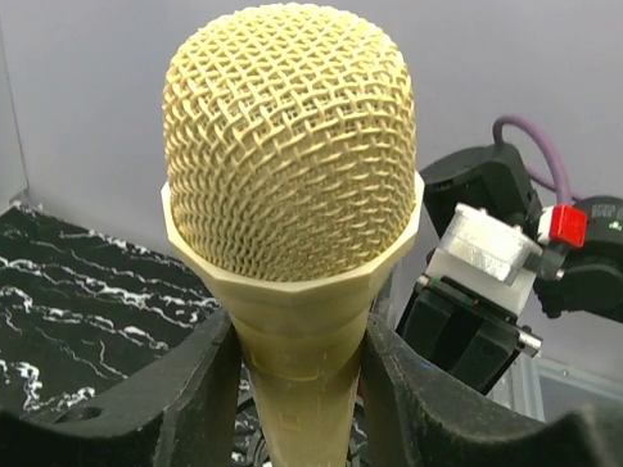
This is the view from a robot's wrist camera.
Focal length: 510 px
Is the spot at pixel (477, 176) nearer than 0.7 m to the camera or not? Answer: Yes
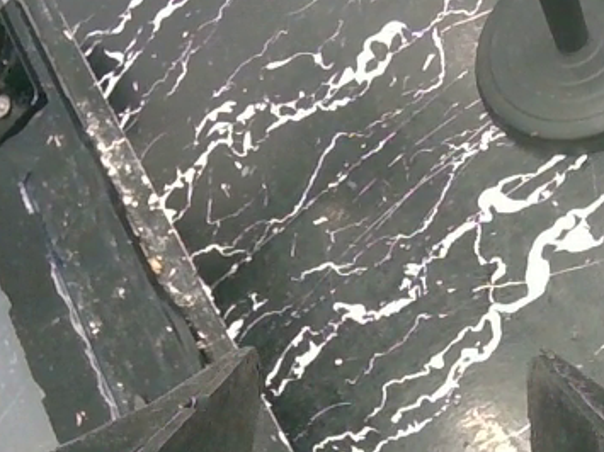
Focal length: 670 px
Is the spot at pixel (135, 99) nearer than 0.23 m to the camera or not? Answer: No
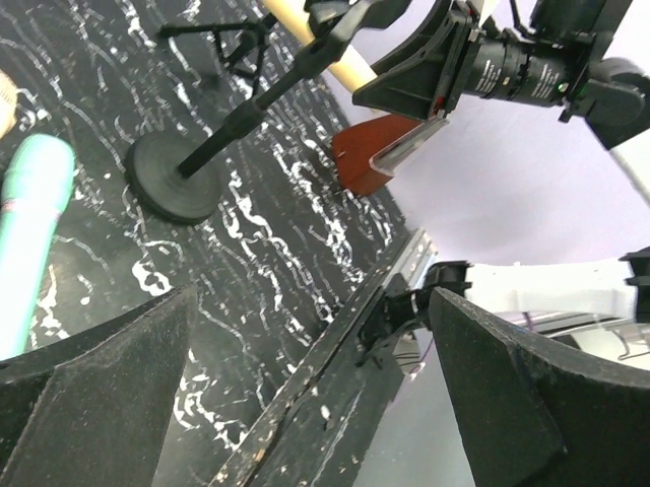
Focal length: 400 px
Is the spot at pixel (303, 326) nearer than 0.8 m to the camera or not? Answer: Yes
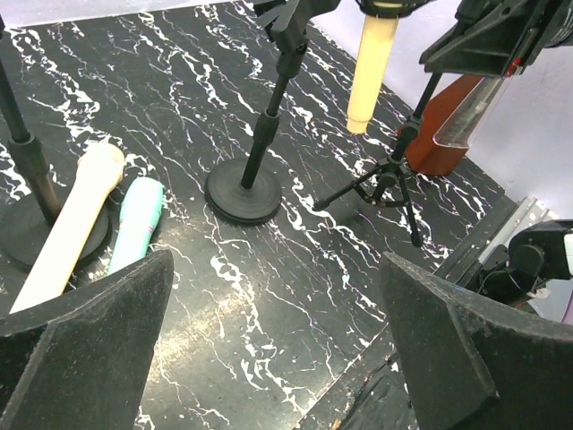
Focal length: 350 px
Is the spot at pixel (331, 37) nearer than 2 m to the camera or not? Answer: Yes
